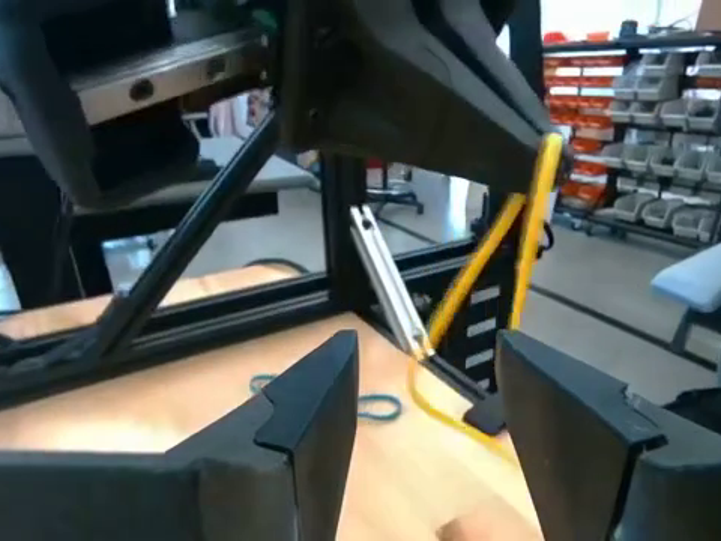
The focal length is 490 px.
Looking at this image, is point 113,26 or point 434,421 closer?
point 113,26

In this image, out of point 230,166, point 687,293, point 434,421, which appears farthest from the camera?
point 687,293

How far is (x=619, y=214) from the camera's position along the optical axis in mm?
2987

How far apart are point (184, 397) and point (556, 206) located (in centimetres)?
344.9

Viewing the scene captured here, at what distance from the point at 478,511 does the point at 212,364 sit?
0.24 meters

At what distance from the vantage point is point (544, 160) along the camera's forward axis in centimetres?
11.9

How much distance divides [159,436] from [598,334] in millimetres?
2006

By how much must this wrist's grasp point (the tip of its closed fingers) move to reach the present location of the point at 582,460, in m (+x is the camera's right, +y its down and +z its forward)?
(0.016, 0.007, -0.041)

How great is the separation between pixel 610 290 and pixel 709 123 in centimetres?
108.5

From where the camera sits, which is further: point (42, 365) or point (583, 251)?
point (583, 251)

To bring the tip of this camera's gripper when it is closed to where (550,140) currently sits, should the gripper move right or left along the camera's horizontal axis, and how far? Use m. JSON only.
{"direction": "right", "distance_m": 0.032}

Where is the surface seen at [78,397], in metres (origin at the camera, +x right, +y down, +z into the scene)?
(-0.209, 0.094, 0.369)

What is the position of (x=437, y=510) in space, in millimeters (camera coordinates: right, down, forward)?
(43, 131, 262)

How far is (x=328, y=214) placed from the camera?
1.482ft

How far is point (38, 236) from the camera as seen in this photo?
65.7 cm

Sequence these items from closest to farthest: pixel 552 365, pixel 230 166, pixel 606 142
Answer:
pixel 552 365 < pixel 230 166 < pixel 606 142

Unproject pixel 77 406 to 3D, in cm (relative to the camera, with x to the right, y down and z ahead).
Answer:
(-20.4, 9.8, 35.9)

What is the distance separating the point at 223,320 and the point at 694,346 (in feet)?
6.72

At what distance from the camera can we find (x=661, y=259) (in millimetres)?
2750

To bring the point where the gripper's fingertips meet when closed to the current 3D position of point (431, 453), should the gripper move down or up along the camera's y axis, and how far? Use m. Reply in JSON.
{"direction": "down", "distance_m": 0.095}

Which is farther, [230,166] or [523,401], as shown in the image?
[230,166]

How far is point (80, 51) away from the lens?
10.8cm

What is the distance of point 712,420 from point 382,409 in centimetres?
51.0

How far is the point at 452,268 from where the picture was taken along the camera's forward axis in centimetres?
54.1

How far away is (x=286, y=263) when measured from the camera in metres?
0.60

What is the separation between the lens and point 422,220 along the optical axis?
11.175 feet

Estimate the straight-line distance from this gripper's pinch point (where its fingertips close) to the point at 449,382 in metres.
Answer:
0.28
